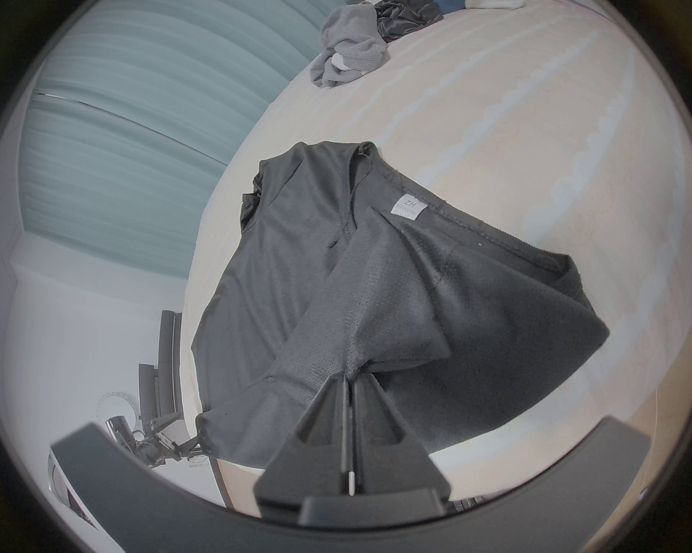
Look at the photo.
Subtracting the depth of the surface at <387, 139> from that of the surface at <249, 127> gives 0.882 metres.
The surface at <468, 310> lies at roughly 0.081 metres from the camera.
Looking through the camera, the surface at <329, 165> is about 0.185 metres away.
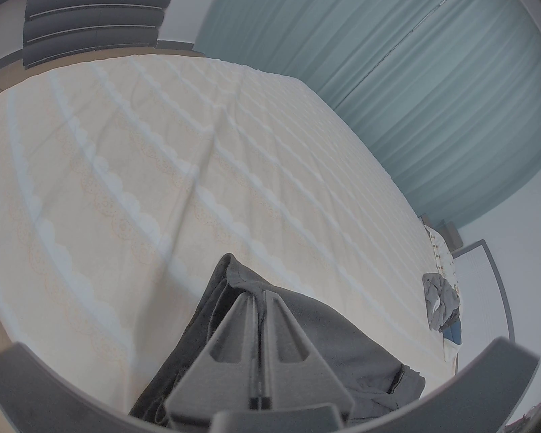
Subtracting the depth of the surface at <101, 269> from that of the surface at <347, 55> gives 0.856 metres.
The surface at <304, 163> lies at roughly 0.358 metres from the camera.
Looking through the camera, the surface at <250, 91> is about 0.403 metres away.
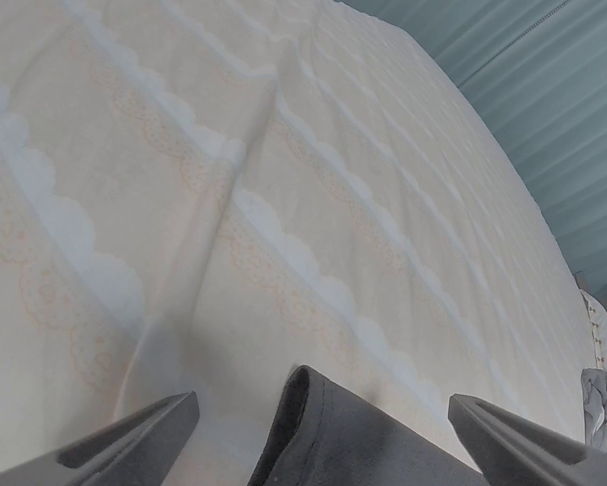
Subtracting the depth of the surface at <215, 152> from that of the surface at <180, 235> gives -0.028 metres.
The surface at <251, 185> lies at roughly 0.136 metres from the camera.
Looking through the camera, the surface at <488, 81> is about 1.047 metres away.
